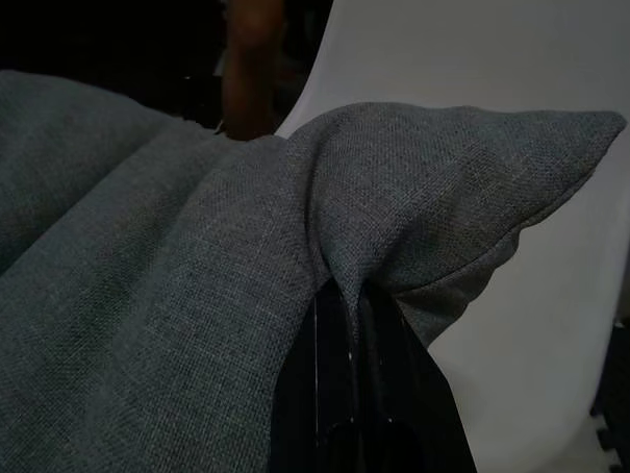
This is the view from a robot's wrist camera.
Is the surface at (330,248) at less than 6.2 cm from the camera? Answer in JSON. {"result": false}
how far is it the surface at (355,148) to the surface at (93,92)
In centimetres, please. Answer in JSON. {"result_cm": 12.2}
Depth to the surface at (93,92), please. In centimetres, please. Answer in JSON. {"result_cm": 17.5}
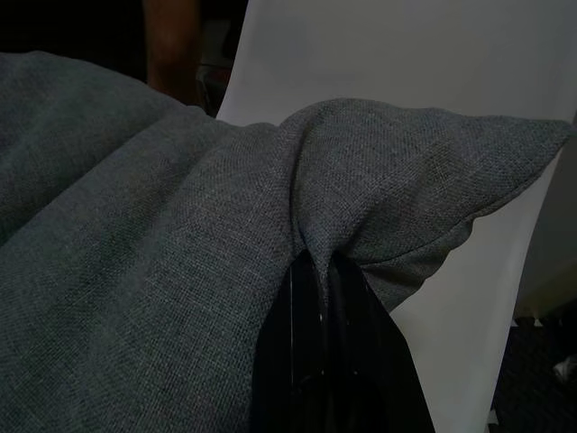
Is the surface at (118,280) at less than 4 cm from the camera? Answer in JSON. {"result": false}
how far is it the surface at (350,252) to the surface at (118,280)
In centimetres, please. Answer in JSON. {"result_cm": 6.9}
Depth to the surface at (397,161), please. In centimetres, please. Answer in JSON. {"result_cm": 10.6}
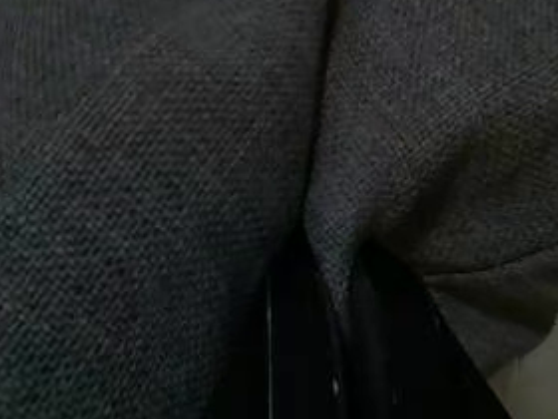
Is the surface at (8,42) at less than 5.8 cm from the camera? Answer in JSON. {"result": false}
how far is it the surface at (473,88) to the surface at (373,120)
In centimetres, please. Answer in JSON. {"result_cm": 1.3}
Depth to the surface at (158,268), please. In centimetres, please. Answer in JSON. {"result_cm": 8.3}
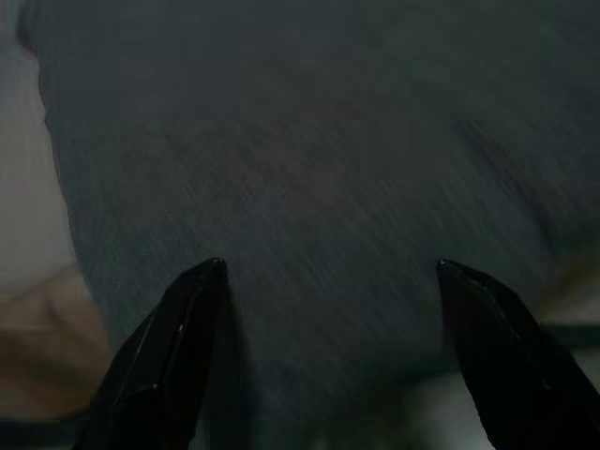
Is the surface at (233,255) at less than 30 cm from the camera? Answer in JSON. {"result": true}
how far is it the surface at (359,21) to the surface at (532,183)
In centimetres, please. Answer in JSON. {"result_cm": 10.5}
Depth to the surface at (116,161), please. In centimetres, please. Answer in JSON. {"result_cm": 14.5}
